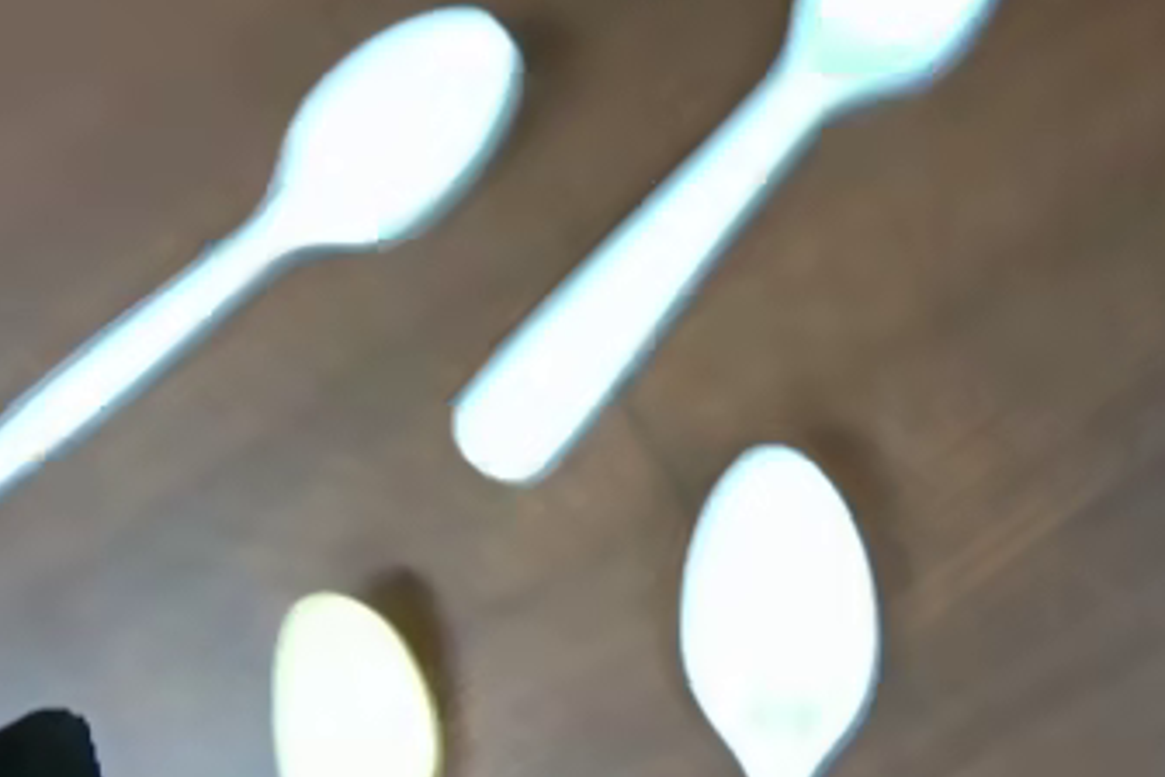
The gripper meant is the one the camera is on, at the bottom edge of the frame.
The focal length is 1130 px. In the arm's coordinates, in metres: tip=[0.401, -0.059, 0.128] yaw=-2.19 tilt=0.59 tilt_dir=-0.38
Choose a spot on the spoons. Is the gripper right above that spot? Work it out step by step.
Spoons: pixel (781, 605)
Where the gripper would land: (751, 625)
Offset right in the image ≈ 0.006 m
Offset up in the image ≈ 0.004 m
Image right, in the arm's axes = (cos(yaw), sin(yaw)) = (cos(-2.19), sin(-2.19)) = (-0.580, -0.814)
Image up, in the arm's axes = (-sin(yaw), cos(yaw)) = (0.814, -0.580)
Move = offset right * image right + offset up * image up = 0.006 * (-0.580, -0.814) + 0.004 * (0.814, -0.580) = (0.000, -0.007) m
Goal = tip + move = (0.401, -0.059) + (0.000, -0.007) = (0.401, -0.066) m
Length of the move = sqrt(0.000^2 + (-0.007)^2) = 0.007 m
Lined up (within 0.02 m)? 0.007 < 0.02, so yes
